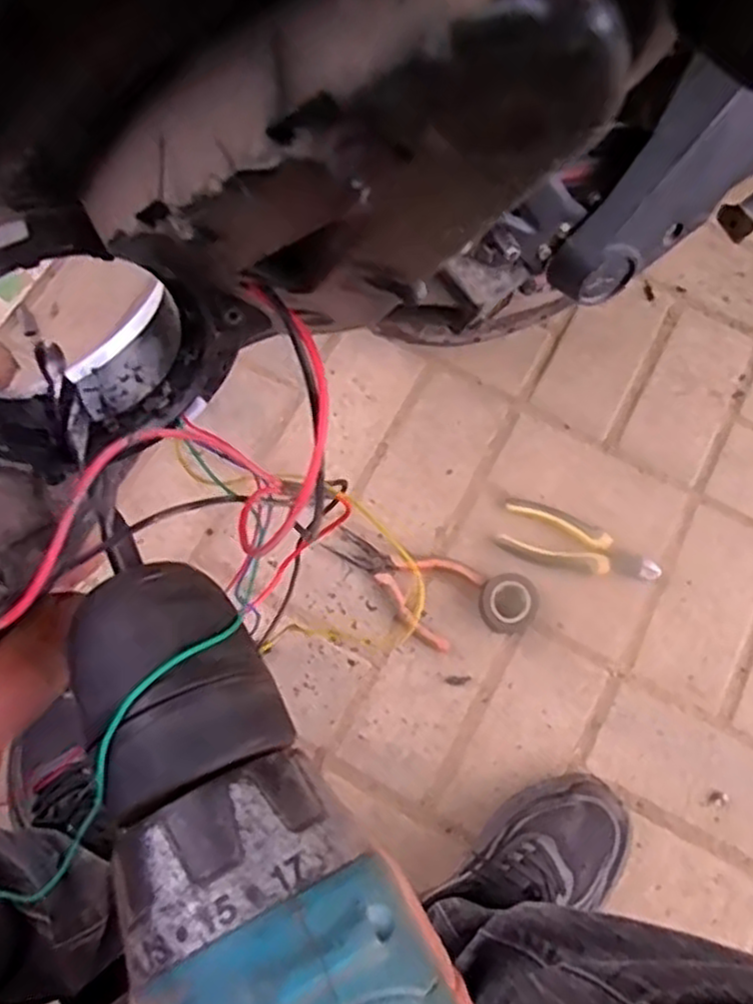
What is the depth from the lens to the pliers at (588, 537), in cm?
70.8
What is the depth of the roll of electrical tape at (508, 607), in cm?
67.7
